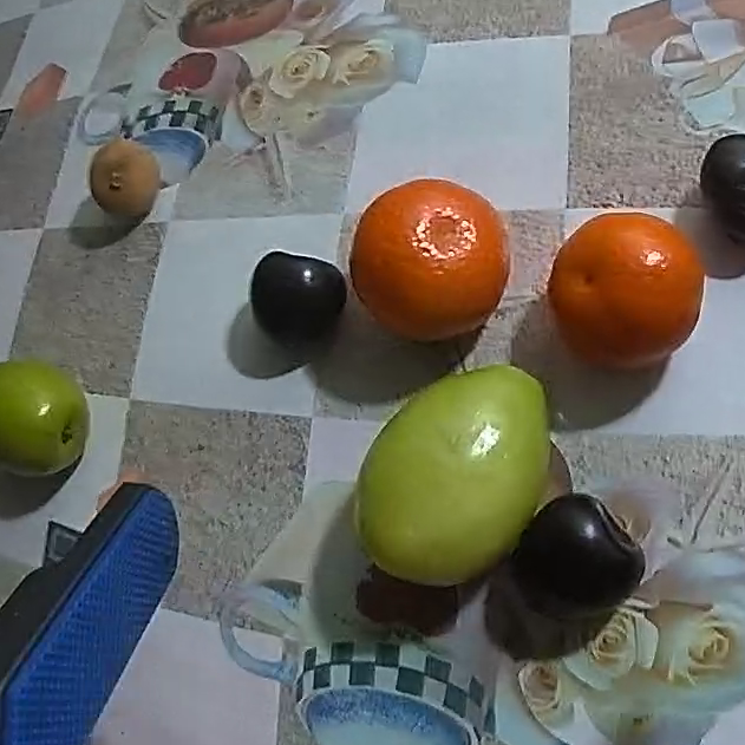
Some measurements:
[request] As the camera sees it, on which side, right or left, is the small brown fruit seen at [124, 177] free to be touched without a sideways swipe also catching the larger green fruit seen at [452, 481]?
[reply] Left
[request] To centre the small brown fruit seen at [124, 177] in the photo, should the camera be panned left or right?
[reply] Left
[request] Reading the photo row by row from the bottom, which of the small brown fruit seen at [124, 177] or the larger green fruit seen at [452, 481] would you reach first?
[reply] The larger green fruit
[request] Which wording, farther from or closer to, turns 'the small brown fruit seen at [124, 177] is ___ the lens than the larger green fruit seen at [452, 481]' into a correct statement?
[reply] Farther from
[request] Would a line sliding down from the top of the photo reach the small brown fruit seen at [124, 177] before the larger green fruit seen at [452, 481]?
[reply] Yes
